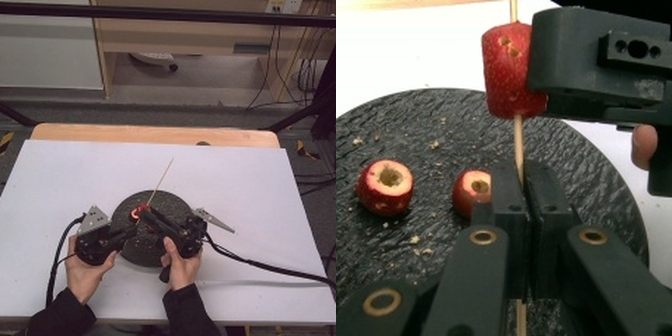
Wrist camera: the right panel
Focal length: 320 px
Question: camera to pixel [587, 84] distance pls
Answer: Approx. 0.09 m.

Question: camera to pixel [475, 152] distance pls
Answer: Approx. 0.23 m.

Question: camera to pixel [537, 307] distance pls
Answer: Approx. 0.16 m.

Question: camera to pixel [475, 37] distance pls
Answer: Approx. 0.38 m.

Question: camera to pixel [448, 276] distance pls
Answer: Approx. 0.06 m.

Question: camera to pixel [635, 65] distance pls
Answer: Approx. 0.09 m.

